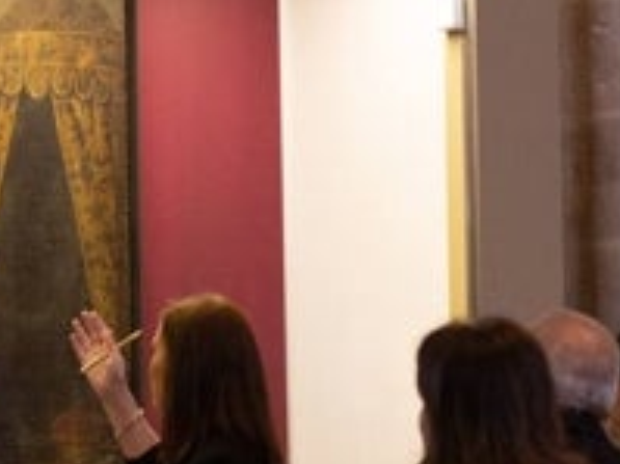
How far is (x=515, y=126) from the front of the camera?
299 inches

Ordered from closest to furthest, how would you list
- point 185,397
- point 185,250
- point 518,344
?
1. point 518,344
2. point 185,397
3. point 185,250

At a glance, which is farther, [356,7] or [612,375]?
[356,7]

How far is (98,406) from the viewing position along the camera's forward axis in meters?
6.77

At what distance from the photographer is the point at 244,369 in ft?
19.4

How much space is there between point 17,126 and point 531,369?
7.87 feet

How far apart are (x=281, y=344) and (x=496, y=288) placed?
0.60 m

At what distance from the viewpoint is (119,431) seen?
21.5ft

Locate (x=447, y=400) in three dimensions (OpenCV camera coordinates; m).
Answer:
(0.18, 0.22, 4.61)

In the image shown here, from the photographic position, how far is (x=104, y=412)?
673cm

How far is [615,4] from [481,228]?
2.72m

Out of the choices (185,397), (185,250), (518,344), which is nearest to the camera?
(518,344)

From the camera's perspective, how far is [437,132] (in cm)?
753

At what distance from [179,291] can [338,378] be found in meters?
0.46

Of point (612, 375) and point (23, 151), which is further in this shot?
point (23, 151)

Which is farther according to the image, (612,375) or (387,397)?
(387,397)

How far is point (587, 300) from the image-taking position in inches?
396

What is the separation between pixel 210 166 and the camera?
7083 mm

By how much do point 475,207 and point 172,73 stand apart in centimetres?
82

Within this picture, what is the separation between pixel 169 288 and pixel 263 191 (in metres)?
0.32

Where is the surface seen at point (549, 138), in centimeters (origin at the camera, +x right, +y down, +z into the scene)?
(51, -20, 764)

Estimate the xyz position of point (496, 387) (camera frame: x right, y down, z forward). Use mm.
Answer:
(240, 201, 4599)

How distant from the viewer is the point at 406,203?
24.5 feet
